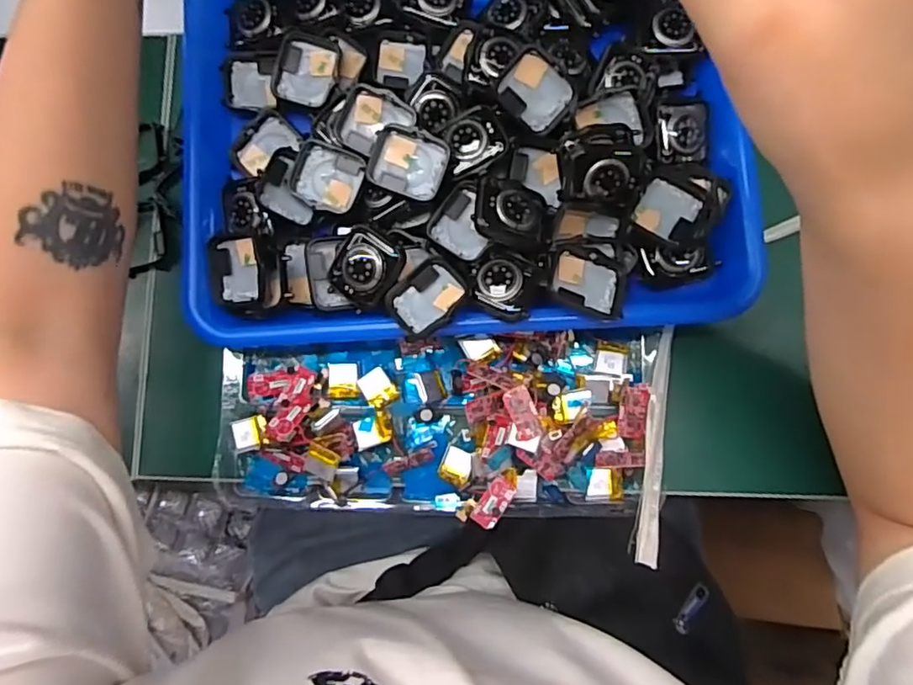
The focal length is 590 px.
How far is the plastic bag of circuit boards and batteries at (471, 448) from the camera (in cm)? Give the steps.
Endpoints: (220, 422), (663, 448)
True size ≈ 25.7 cm
Size in pixels = sqrt((663 - 220)^2 + (448 - 422)^2) = 444 px
Depth = focal length * true size / size in pixels = 590 * 25.7 / 444 = 34.2 cm
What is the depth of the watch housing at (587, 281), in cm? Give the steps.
Endpoints: (549, 280), (626, 280)
True size ≈ 4.2 cm
Size in pixels = 626 - 549 = 77 px
Depth = focal length * true size / size in pixels = 590 * 4.2 / 77 = 32.2 cm
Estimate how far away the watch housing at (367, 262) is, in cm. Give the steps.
Endpoints: (388, 237), (345, 297)
True size ≈ 4.1 cm
Size in pixels = sqrt((388 - 345)^2 + (297 - 237)^2) = 74 px
Depth = focal length * true size / size in pixels = 590 * 4.1 / 74 = 32.7 cm
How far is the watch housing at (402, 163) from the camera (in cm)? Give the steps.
Endpoints: (371, 150), (445, 175)
True size ≈ 4.3 cm
Size in pixels = sqrt((445 - 371)^2 + (175 - 150)^2) = 78 px
Depth = focal length * true size / size in pixels = 590 * 4.3 / 78 = 32.5 cm
